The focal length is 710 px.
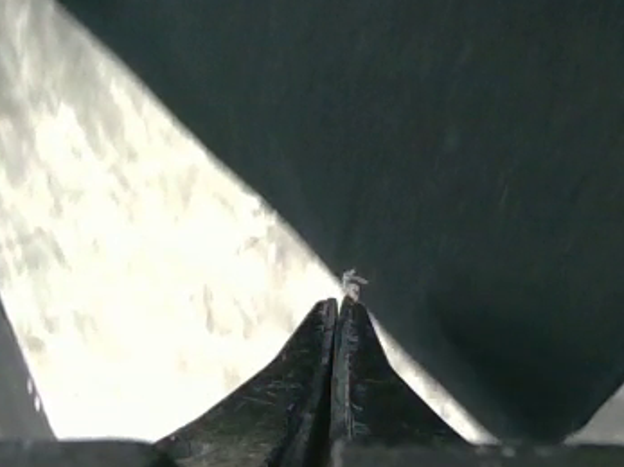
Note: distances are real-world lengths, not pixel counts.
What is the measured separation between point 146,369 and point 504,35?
0.779 feet

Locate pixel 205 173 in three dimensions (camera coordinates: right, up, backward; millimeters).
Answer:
(-38, 22, -257)

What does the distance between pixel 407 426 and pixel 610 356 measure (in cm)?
7.7

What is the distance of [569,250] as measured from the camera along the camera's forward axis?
140mm

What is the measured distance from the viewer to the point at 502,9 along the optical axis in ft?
0.457

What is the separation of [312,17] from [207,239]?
11.2cm

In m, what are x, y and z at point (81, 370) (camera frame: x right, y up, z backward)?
(-0.119, -0.071, -0.376)

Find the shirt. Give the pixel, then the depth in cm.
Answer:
[495,38], 14.2 cm

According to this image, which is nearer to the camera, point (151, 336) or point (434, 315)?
point (434, 315)

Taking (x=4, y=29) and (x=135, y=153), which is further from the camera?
(x=4, y=29)

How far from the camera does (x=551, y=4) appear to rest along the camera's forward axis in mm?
131

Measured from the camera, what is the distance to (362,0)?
0.165m

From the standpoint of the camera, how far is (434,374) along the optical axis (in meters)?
0.181

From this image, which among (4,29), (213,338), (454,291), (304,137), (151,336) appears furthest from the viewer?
(4,29)

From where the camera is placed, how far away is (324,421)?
88 mm

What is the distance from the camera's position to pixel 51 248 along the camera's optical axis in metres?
0.369

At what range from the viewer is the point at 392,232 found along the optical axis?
174 mm

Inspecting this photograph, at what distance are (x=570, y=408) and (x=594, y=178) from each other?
0.052 m
